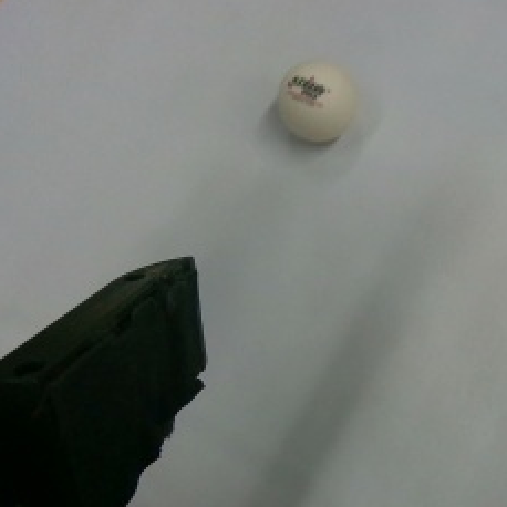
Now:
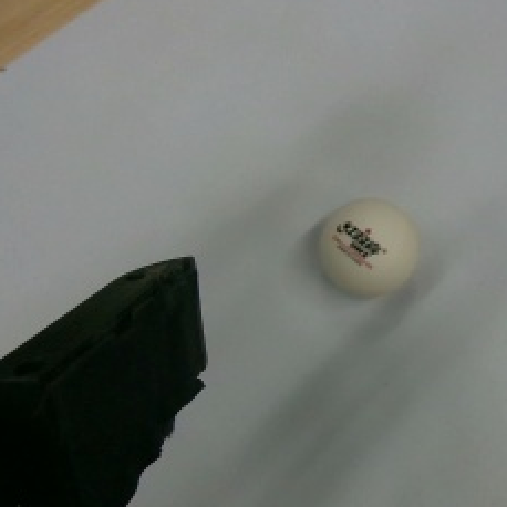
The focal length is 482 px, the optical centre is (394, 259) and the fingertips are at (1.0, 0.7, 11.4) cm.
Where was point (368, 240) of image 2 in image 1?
[314, 84]
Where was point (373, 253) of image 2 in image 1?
[320, 94]
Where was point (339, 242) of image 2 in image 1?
[293, 94]
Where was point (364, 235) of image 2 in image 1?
[310, 82]
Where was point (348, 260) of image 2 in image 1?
[303, 105]
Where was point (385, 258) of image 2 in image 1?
[330, 97]
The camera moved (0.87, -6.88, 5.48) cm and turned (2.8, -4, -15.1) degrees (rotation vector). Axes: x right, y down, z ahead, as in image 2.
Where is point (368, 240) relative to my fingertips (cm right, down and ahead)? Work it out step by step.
In image 1: (314, 84)
Lens distortion: small
Corrected for the turn = (314, 84) rotated by (-2.8, 4, 15.1) degrees = (393, 101)
Shift in y = 101 − 240 = -139 px
Pixels from centre = 101 − 259 = -158 px
Depth = (focal length × move down − pixels from centre × move ahead) / shift = (482 × (-6.88) − (-158) × 5.48) / (-139) = (-3316.16 − (-865.84)) / (-139) = -2450.32 / (-139) = 17.6 cm
Right of the camera = (x − centre x) × depth / focal length = (368 − 394) × 17.6 / 482 = -0.9 cm
Down from the camera = (y − centre y) × depth / focal length = (240 − 259) × 17.6 / 482 = -0.7 cm
Offset = (right, down, depth) − fingertips = (-0.9, -0.7, 17.6) − (1.0, 0.7, 11.4) = (-1.9, -1.4, 6.2) cm
Between the fingers? no
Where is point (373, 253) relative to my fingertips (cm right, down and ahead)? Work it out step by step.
In image 1: (320, 94)
Lens distortion: small
Corrected for the turn = (320, 94) rotated by (-2.8, 4, 15.1) degrees = (396, 112)
Shift in y = 112 − 253 = -141 px
Pixels from centre = 112 − 259 = -147 px
Depth = (focal length × move down − pixels from centre × move ahead) / shift = (482 × (-6.88) − (-147) × 5.48) / (-141) = (-3316.16 − (-805.56)) / (-141) = -2510.6 / (-141) = 17.8 cm
Right of the camera = (x − centre x) × depth / focal length = (373 − 394) × 17.8 / 482 = -0.8 cm
Down from the camera = (y − centre y) × depth / focal length = (253 − 259) × 17.8 / 482 = -0.2 cm
Offset = (right, down, depth) − fingertips = (-0.8, -0.2, 17.8) − (1.0, 0.7, 11.4) = (-1.8, -0.9, 6.4) cm
Between the fingers? no
